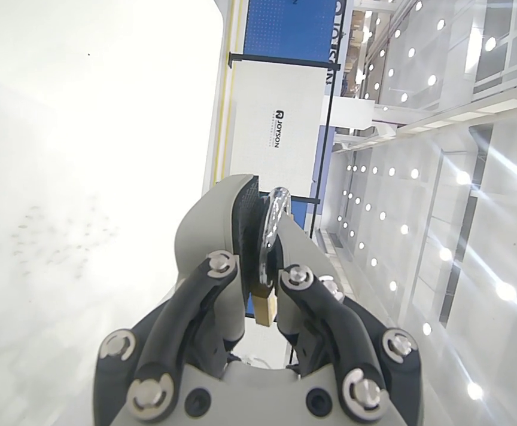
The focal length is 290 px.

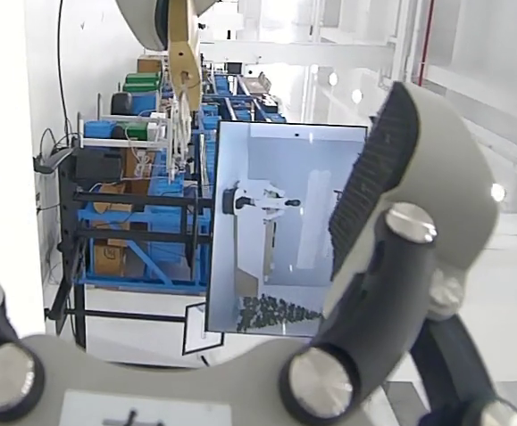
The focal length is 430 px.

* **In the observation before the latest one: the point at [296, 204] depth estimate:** 3.3 m
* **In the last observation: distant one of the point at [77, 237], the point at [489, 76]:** the point at [489, 76]
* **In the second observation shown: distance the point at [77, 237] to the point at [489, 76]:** 3.9 m
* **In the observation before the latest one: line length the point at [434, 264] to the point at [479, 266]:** 1.1 m
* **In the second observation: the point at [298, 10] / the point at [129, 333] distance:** 4.8 m
